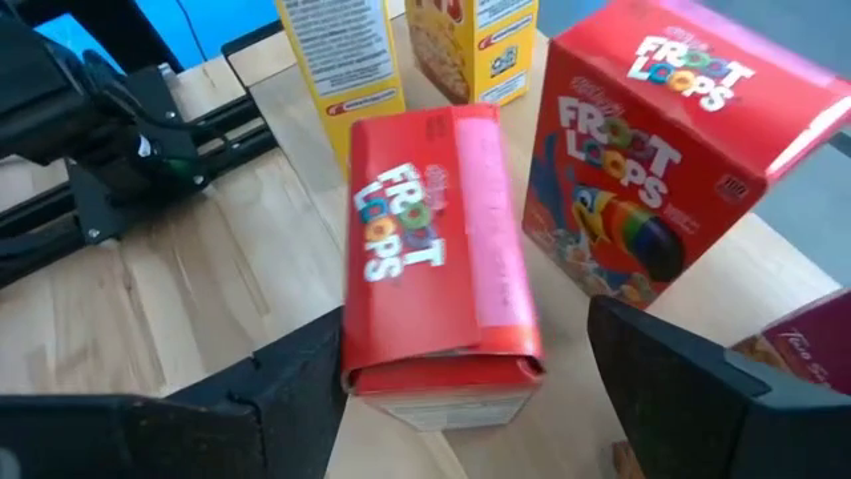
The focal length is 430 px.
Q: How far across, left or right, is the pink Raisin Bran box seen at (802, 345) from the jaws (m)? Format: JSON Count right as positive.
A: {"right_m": 0.112}
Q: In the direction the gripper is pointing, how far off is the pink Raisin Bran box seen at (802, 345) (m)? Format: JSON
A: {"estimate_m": 0.025}
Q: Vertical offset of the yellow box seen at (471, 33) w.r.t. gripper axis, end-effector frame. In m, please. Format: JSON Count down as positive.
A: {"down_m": -0.077}
